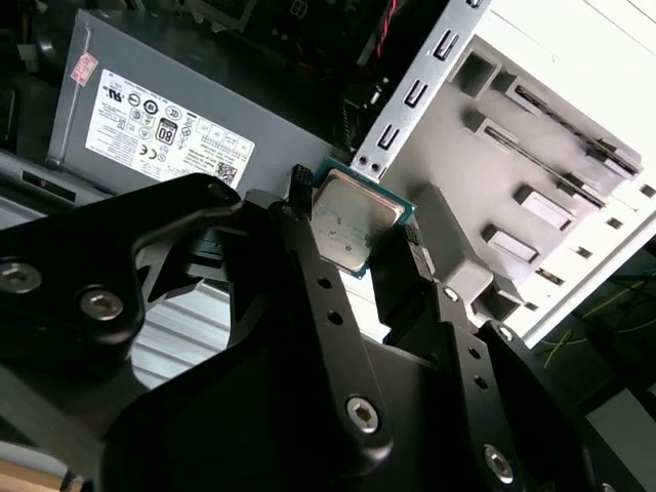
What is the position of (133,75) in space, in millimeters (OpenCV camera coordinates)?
(-91, -79, 189)

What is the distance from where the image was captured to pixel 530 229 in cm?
39.6

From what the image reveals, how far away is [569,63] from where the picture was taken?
333 mm

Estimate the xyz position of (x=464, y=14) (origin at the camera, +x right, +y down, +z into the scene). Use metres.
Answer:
(0.056, -0.092, 0.162)

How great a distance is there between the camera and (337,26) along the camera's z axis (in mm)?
299

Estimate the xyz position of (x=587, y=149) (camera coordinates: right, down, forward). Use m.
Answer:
(0.232, -0.084, 0.357)

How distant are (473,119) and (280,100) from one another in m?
0.19

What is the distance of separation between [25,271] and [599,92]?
0.42m

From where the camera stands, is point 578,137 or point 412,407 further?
point 578,137

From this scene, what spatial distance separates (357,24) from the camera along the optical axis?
0.982 feet

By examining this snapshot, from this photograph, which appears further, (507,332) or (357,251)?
(357,251)

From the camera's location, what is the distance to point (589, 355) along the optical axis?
1.59 m

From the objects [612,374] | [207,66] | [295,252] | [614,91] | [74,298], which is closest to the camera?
[74,298]

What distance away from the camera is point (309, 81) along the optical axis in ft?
1.05

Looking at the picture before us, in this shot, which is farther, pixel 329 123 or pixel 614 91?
pixel 614 91

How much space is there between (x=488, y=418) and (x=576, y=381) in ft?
6.42

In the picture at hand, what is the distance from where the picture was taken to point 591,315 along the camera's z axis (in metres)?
1.49

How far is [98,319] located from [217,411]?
2.3 centimetres

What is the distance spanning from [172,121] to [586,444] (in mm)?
202

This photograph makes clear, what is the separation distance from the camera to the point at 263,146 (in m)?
0.20

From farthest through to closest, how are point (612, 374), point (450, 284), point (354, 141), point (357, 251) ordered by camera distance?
point (612, 374) → point (450, 284) → point (354, 141) → point (357, 251)

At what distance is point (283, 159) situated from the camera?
0.683ft

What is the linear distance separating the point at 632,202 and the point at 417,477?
438 millimetres
